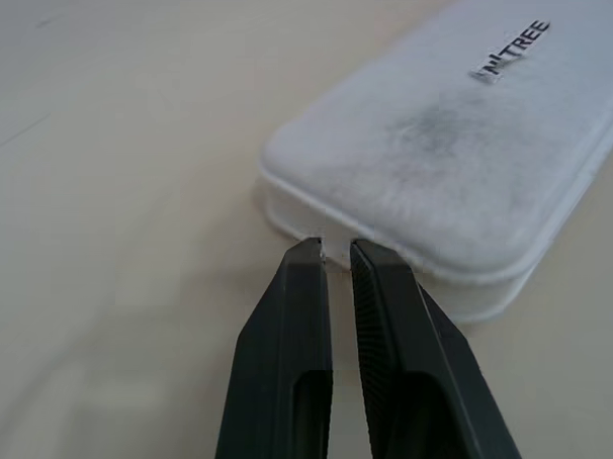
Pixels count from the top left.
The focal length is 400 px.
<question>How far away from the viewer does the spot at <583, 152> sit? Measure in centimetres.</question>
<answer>11.1 centimetres.</answer>
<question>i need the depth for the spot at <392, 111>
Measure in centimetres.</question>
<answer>12.2 centimetres.</answer>
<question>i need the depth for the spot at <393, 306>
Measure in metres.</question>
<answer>0.066 metres.</answer>
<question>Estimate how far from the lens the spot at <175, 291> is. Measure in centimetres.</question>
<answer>12.3 centimetres.</answer>
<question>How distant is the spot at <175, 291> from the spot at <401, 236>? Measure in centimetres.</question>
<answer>7.1 centimetres.</answer>
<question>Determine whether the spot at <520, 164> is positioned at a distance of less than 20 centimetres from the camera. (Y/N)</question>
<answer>Y.</answer>
